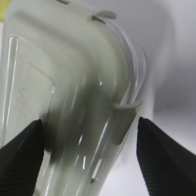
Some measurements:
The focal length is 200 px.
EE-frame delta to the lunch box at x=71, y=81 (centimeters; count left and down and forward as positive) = 0.9, -3.7, -0.8
